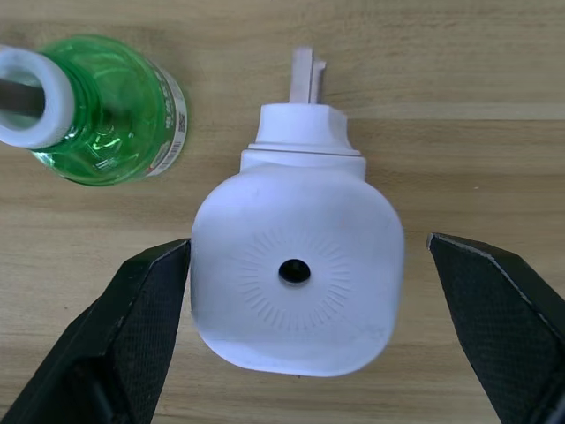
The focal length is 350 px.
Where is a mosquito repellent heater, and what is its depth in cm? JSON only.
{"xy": [296, 270], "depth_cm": 8.9}
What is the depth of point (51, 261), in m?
0.14
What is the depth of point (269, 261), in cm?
8.6
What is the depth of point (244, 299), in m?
0.09
